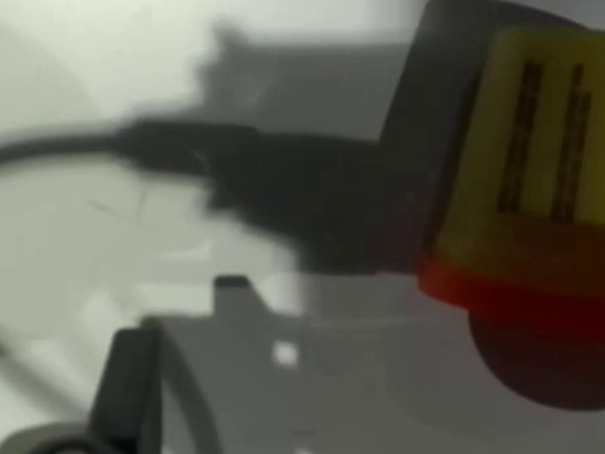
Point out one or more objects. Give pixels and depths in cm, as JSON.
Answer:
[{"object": "red lid", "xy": [555, 306], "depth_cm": 18.9}]

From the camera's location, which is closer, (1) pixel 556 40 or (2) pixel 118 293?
(1) pixel 556 40

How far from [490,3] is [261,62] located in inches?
2.08

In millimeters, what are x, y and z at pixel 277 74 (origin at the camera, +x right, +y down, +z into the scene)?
(-6, -35, 222)

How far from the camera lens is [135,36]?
219 millimetres

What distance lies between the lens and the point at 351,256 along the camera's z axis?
23.4 centimetres

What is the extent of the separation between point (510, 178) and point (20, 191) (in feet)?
0.369

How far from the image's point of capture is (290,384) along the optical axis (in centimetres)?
24.1

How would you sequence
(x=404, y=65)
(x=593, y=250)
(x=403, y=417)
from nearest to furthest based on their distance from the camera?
(x=593, y=250)
(x=404, y=65)
(x=403, y=417)

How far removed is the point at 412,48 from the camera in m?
0.222

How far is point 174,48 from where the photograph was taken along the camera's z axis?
220mm

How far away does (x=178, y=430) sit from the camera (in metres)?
0.243

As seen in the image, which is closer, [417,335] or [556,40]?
[556,40]

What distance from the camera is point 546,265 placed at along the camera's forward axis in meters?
0.189

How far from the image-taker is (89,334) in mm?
236

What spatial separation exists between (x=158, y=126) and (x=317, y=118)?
0.121 ft

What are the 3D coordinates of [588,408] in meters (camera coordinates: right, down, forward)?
(0.071, 0.045, 0.245)

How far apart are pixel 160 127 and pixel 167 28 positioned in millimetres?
23
